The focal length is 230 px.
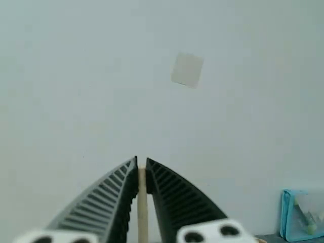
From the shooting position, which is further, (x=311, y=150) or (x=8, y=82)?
(x=311, y=150)

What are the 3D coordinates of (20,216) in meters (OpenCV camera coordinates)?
(-0.236, 0.155, 0.385)

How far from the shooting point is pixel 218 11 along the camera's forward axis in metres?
0.399

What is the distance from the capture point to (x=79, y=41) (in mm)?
349

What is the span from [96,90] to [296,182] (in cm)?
49.3

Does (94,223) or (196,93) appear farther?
(196,93)

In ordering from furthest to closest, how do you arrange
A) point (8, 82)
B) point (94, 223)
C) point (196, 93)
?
point (196, 93) → point (8, 82) → point (94, 223)

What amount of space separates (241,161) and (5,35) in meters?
0.466

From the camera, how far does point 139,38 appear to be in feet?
1.222

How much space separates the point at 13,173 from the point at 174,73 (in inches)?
12.21

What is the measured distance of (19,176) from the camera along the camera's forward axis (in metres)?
0.369

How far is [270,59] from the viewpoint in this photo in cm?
44.8

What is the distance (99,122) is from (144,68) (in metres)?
0.119

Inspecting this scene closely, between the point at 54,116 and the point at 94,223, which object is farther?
the point at 54,116

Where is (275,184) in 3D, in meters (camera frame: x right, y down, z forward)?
(0.258, 0.139, 0.521)

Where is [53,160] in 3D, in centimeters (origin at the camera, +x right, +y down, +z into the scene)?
(-17.9, 6.0, 37.8)

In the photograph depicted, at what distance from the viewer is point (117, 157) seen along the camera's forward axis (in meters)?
0.407

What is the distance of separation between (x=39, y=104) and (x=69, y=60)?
0.081 meters

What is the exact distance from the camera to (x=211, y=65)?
1.370ft

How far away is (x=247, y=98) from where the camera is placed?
0.453 metres

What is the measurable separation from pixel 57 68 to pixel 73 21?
0.074 m

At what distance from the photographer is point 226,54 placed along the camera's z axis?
1.380 feet

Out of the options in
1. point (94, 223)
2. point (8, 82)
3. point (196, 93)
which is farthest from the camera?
point (196, 93)
